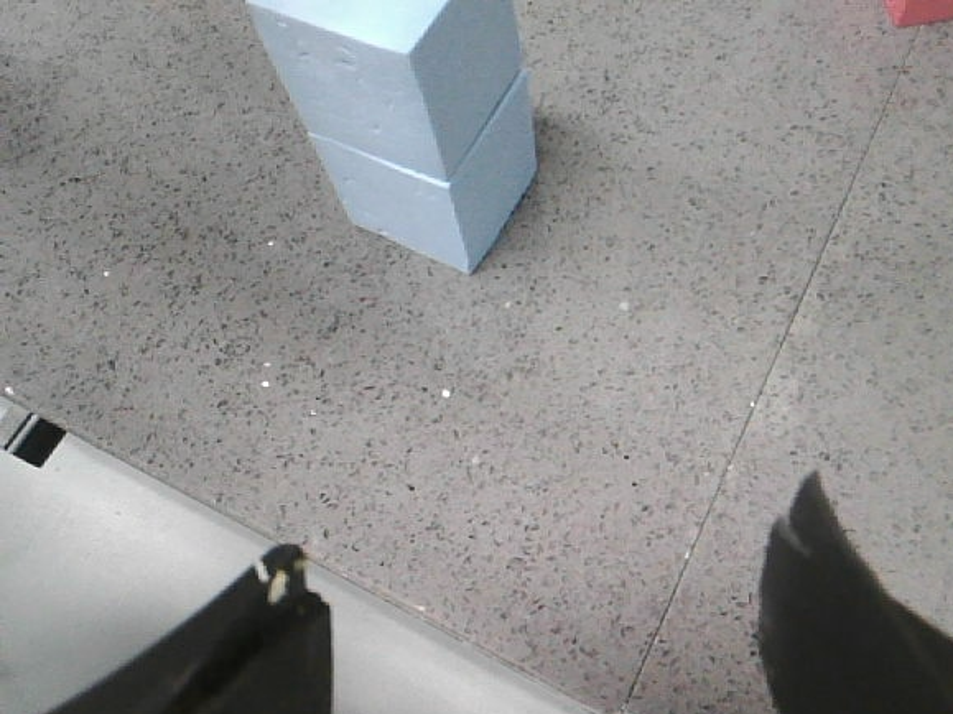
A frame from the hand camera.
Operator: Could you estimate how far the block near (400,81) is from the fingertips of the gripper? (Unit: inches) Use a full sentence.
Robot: Distance from the claw tips to the block near (400,81) is estimated at 7.1in.
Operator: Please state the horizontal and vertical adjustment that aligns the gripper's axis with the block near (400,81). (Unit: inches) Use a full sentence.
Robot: To line the gripper up with the block near (400,81) in its own frame, it should move 1.6in to the left and 2.7in up.
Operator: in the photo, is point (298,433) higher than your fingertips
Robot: Yes.
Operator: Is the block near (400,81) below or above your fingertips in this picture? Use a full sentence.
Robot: In the picture, the block near (400,81) is above the fingertips.
